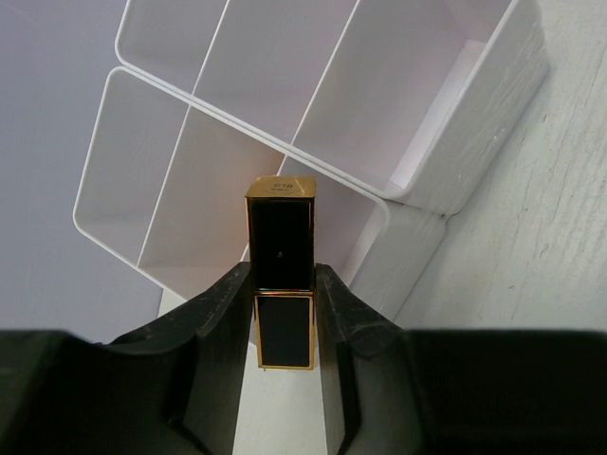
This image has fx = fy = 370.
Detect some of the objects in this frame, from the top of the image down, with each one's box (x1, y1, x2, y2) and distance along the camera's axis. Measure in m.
- white plastic bin: [117, 0, 547, 214]; 0.195 m
- white plastic bin: [74, 68, 445, 318]; 0.187 m

